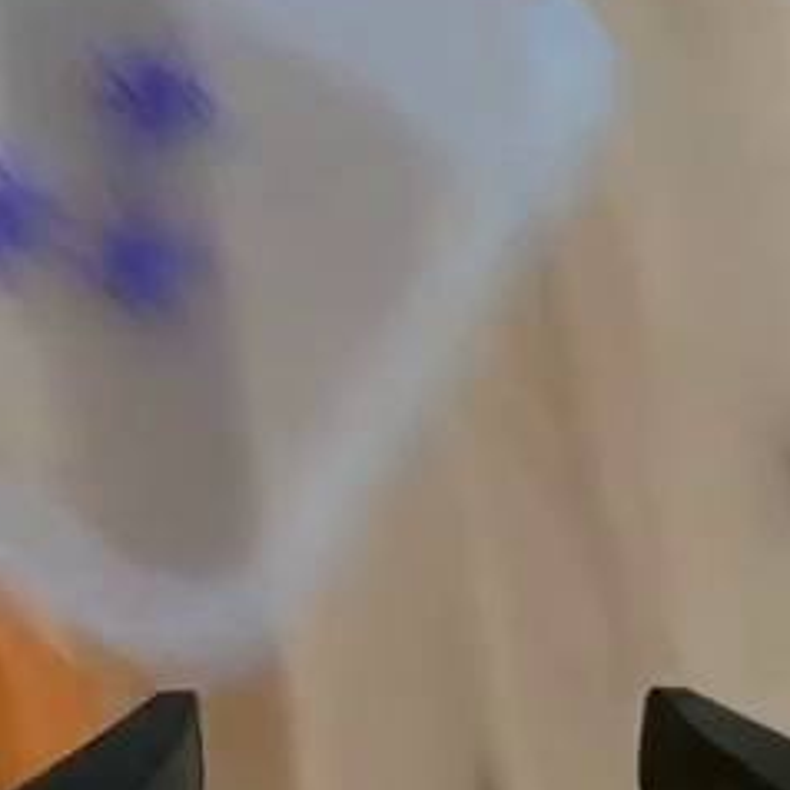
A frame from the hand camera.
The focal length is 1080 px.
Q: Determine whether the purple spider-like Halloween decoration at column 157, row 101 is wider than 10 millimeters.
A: Yes
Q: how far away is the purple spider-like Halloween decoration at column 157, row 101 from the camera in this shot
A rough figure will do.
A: Approx. 23 centimeters
